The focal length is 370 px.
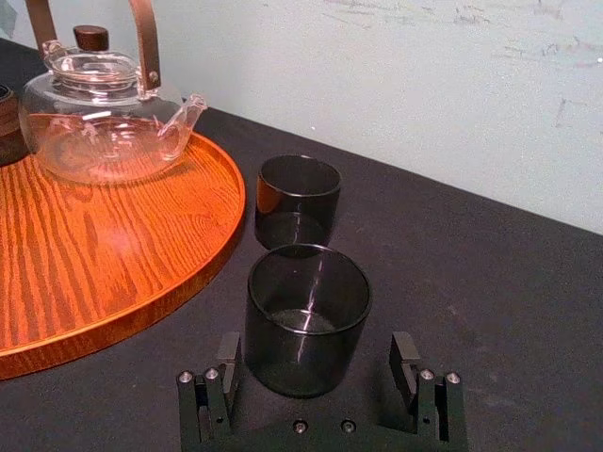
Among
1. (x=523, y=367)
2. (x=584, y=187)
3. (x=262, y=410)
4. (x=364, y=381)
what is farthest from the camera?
(x=584, y=187)

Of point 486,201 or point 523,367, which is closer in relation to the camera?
point 523,367

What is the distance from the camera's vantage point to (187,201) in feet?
1.121

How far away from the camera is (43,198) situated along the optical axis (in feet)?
1.045

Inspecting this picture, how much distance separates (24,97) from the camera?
0.318 metres

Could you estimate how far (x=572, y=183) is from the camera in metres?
0.394

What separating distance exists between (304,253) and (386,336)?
0.081 m

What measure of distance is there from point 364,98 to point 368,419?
1.199 feet

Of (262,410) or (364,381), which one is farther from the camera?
(364,381)

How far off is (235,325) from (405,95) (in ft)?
1.080

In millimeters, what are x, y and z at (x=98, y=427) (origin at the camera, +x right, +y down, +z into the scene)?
(-101, 97, 182)

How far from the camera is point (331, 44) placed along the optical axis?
0.436 m

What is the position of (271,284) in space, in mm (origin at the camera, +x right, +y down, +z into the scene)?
(-20, 33, 233)

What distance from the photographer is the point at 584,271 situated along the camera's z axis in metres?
0.335

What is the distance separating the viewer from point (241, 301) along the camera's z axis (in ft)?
0.849

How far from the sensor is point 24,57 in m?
0.638

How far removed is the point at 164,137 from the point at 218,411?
10.26 inches

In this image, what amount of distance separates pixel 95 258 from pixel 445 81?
1.248 feet

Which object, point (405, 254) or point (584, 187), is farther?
point (584, 187)

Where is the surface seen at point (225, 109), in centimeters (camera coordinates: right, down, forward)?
(-11.6, -18.2, 55.3)

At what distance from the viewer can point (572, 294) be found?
12.09 inches

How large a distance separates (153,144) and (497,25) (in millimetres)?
346

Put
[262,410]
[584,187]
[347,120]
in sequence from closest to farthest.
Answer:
[262,410]
[584,187]
[347,120]
